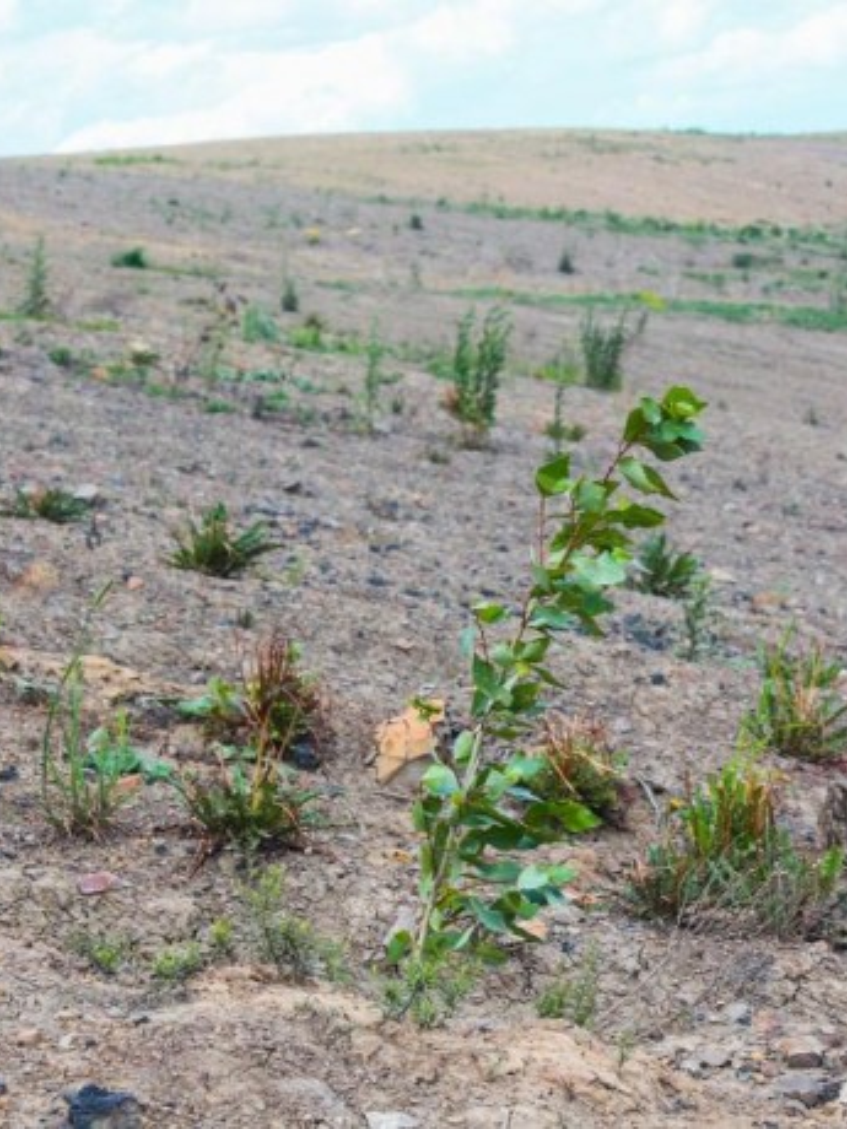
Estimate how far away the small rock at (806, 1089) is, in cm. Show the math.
Edges: (772, 1087), (840, 1087)
Actual size ≈ 10.1 cm
Size in pixels = 840 - 772 = 68 px
Focal length ≈ 1810 px
Depth = focal length × actual size / size in pixels = 1810 × 10.1 / 68 = 268.8 cm
